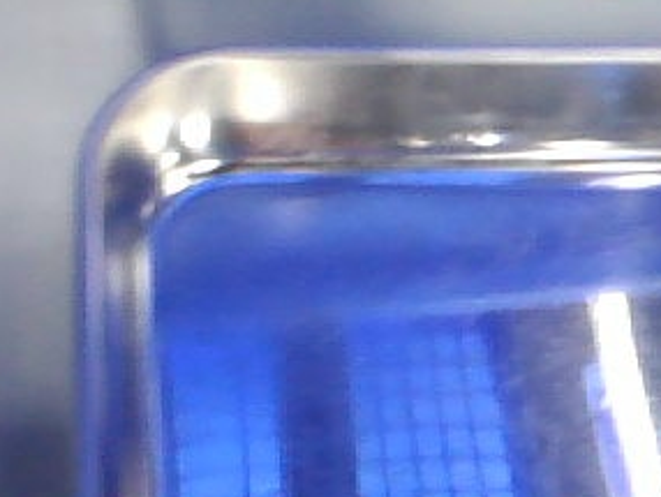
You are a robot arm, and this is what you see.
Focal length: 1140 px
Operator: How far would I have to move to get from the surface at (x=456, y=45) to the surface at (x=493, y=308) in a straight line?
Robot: 54 mm
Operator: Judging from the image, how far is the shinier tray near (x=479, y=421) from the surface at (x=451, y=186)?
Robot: 45 mm
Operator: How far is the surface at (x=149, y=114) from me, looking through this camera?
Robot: 195 mm
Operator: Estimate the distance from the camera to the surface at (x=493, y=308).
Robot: 214 mm
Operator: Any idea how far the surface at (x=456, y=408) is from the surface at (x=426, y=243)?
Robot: 31 mm
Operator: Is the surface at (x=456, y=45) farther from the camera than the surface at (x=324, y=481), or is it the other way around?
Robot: the surface at (x=456, y=45)
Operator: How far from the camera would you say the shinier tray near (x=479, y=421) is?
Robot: 204 mm
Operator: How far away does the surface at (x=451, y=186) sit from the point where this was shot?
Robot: 220 mm
